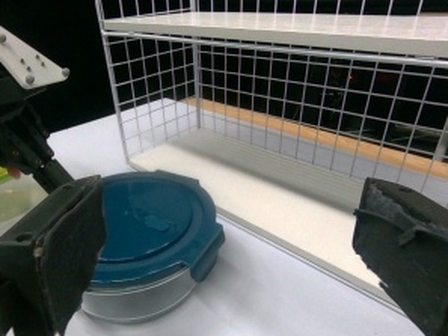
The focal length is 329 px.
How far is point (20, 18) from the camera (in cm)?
100.8
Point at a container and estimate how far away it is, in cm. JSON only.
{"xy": [151, 232], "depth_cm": 25.1}
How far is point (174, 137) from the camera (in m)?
0.57
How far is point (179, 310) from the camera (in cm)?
26.9
